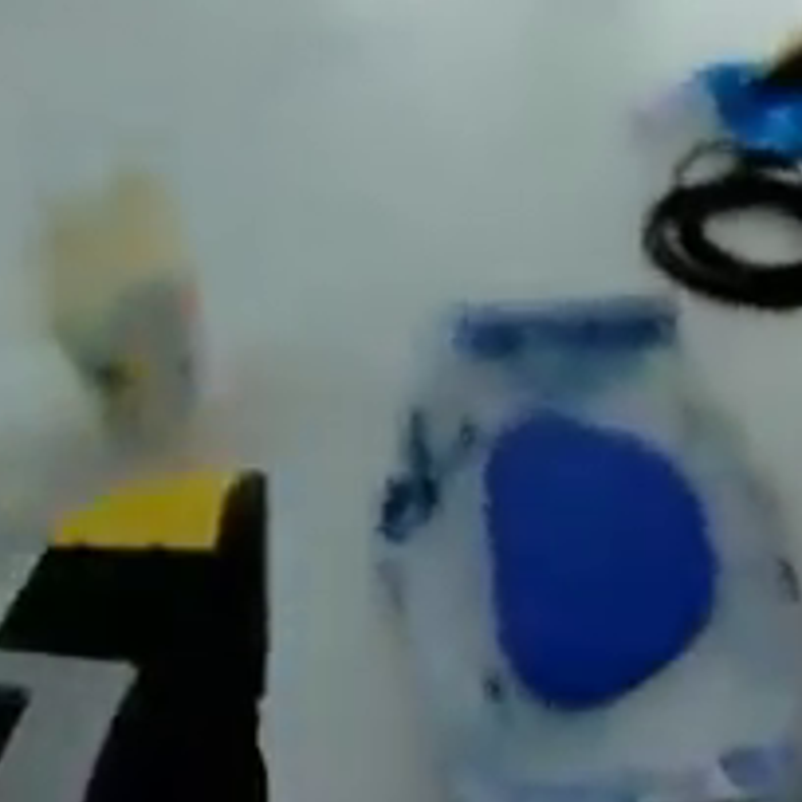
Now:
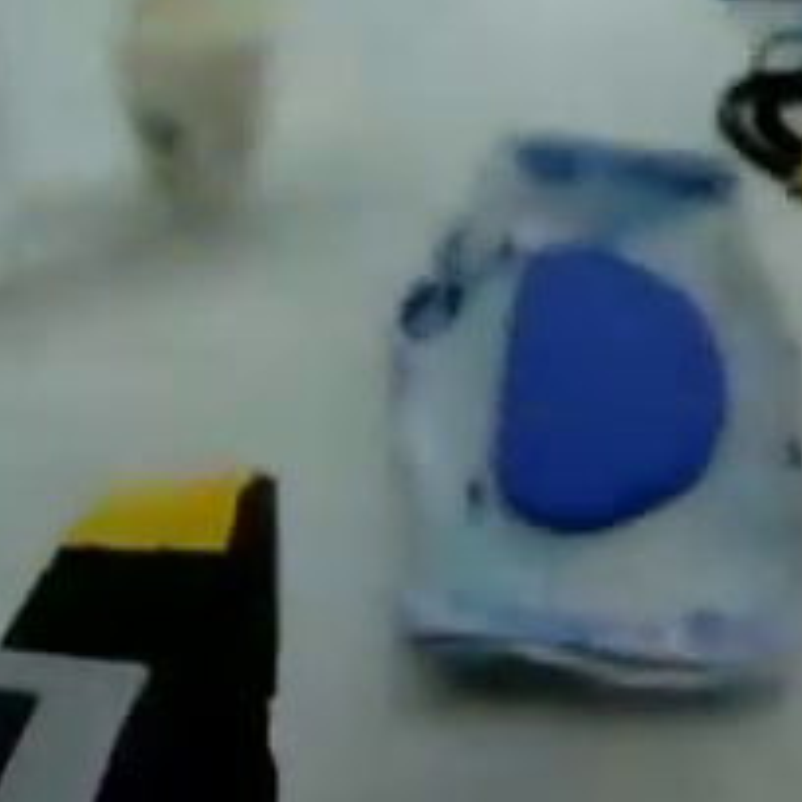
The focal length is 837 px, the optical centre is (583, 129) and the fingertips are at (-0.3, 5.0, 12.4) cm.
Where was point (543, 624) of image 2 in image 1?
[581, 799]
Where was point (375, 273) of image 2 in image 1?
[347, 478]
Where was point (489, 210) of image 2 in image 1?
[442, 391]
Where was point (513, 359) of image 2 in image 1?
[498, 546]
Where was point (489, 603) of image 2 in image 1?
[528, 790]
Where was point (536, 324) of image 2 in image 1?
[513, 506]
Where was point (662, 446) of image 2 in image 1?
[661, 605]
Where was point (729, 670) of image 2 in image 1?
out of view
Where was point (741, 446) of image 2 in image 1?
[737, 587]
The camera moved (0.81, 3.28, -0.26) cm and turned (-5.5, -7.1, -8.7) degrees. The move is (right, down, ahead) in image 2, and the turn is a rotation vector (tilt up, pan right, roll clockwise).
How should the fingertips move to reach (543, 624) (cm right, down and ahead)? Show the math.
Same point in image 1: (581, 799)
Lens distortion: too large to triangulate
Depth by eye ≈ 18.1 cm
Right of the camera ≈ -1.0 cm
Down from the camera ≈ 12.3 cm
From the fingertips = (right, down, depth) - fingertips = (-1.0, 12.3, 18.1) - (-0.3, 5.0, 12.4) = (-0.7, 7.3, 5.7) cm
Is that point where the fingertips would close? no
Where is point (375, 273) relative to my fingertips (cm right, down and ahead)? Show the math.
Same point in image 1: (347, 478)
Lens distortion: too large to triangulate
Depth by eye ≈ 29.0 cm
Right of the camera ≈ -7.5 cm
Down from the camera ≈ 5.1 cm
From the fingertips = (right, down, depth) - fingertips = (-7.5, 5.1, 29.0) - (-0.3, 5.0, 12.4) = (-7.2, 0.1, 16.6) cm
Is that point where the fingertips would close? no
